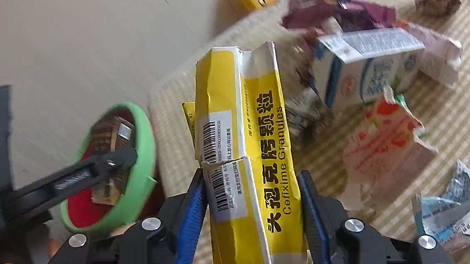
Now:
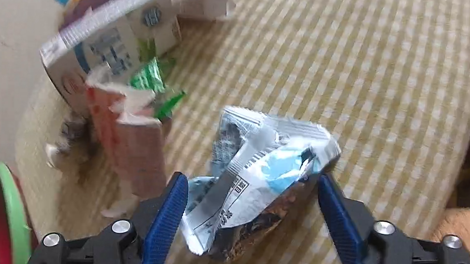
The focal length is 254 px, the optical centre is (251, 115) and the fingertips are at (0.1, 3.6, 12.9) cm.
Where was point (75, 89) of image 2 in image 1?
[347, 91]
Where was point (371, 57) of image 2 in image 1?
out of view
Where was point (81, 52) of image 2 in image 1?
[368, 65]
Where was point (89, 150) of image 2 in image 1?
[303, 142]
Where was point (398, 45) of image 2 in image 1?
out of view
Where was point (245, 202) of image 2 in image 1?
out of view
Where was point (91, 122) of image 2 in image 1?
[324, 121]
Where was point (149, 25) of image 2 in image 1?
[406, 68]
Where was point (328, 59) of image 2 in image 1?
out of view
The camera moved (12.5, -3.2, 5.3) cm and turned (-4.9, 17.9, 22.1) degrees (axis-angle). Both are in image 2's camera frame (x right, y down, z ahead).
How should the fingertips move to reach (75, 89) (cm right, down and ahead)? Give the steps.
In image 1: (347, 91)
Lens distortion: too large to triangulate
Estimated depth ~ 14.8 cm
Right of the camera ~ -12.5 cm
Down from the camera ~ -1.9 cm
Offset = (right, down, depth) - fingertips = (-12.5, -1.9, 14.8) - (0.1, 3.6, 12.9) = (-12.6, -5.5, 1.9) cm
Would closing now pinch that exact spot? no
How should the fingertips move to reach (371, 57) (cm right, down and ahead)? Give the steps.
In image 1: out of view, so can't triangulate
Estimated depth ~ 14.3 cm
Right of the camera ~ 7.5 cm
Down from the camera ~ -3.6 cm
Offset = (right, down, depth) - fingertips = (7.5, -3.6, 14.3) - (0.1, 3.6, 12.9) = (7.4, -7.2, 1.4) cm
Would closing now pinch that exact spot? no
